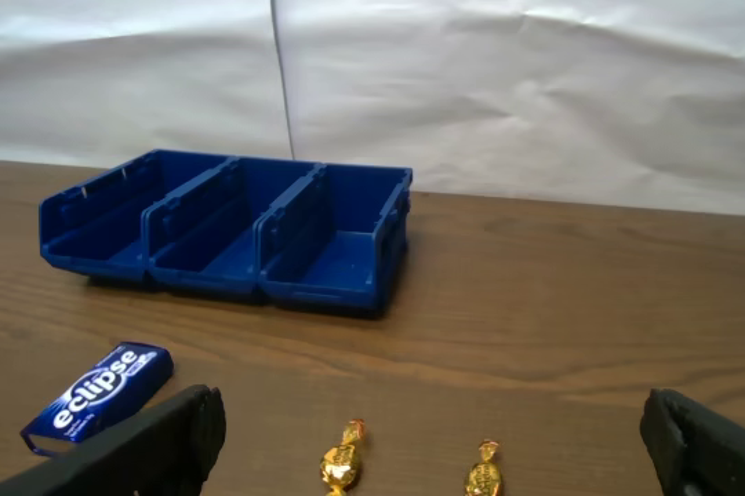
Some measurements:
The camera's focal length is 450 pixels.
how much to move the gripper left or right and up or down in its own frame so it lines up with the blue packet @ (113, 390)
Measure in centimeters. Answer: left by 20.5 centimeters, down by 13.5 centimeters
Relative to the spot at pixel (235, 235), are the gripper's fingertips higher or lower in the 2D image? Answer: lower
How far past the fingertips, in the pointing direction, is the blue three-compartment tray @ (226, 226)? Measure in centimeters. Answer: 35.1 centimeters
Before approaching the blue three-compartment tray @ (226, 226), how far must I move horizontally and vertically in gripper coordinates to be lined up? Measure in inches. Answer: left by 9.0 inches, down by 5.0 inches
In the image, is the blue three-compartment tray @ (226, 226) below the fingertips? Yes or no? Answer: no
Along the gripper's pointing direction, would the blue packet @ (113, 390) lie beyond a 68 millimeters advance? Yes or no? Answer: yes
